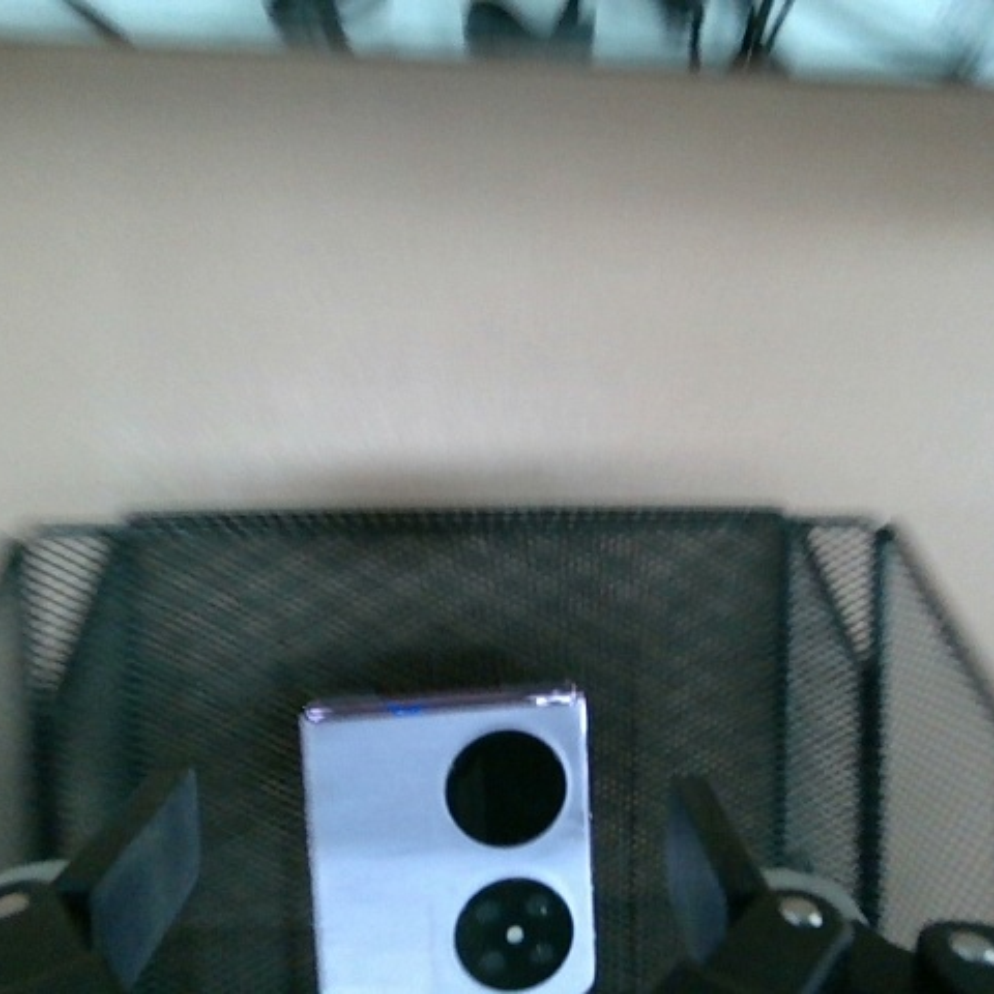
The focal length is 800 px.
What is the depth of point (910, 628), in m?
0.227
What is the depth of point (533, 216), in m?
0.297
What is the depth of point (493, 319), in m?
0.296
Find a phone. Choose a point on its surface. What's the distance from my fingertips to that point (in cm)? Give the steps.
Where the fingertips would meet: at (439, 791), depth ~ 16.4 cm
Phone: at (448, 798), depth ~ 21.1 cm
Ahead = object depth - fingertip depth = 21.1 - 16.4 = 4.7 cm
Right of the fingertips ~ -0.1 cm
Down from the fingertips ~ 1.9 cm
Straight-line distance = sqrt(ahead**2 + right**2 + down**2) = sqrt(4.7**2 + (-0.1)**2 + 1.9**2) = 5.1 cm
